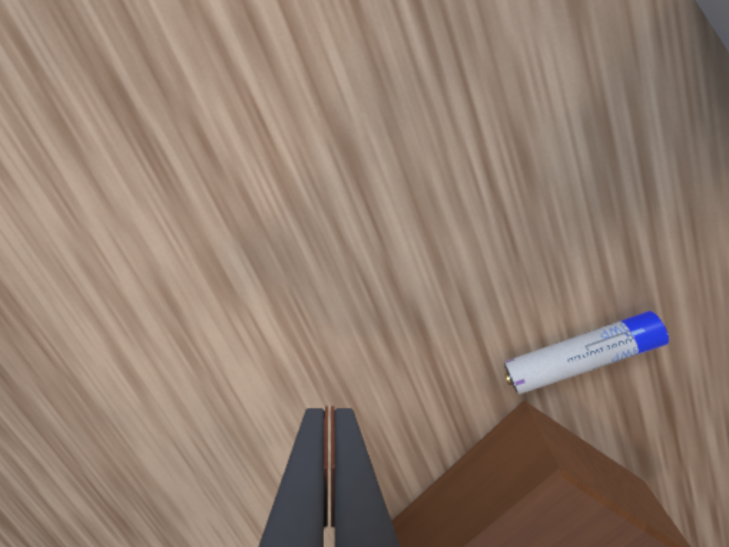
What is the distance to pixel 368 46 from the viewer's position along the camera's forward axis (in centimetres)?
12.3

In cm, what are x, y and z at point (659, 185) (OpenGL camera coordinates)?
(7.8, 2.4, -14.0)

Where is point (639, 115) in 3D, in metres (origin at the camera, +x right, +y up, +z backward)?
(0.069, 0.040, -0.133)

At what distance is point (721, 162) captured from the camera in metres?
0.14

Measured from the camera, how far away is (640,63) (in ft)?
0.42

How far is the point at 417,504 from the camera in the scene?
0.18 meters

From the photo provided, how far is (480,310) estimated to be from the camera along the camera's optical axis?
0.15 meters

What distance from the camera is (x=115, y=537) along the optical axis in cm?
18.7

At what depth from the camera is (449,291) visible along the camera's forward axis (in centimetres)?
15.0

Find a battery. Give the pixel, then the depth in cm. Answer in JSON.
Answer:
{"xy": [586, 352], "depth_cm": 14.9}

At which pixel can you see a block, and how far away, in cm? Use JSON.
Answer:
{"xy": [537, 529], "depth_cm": 14.5}

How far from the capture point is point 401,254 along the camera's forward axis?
145 millimetres
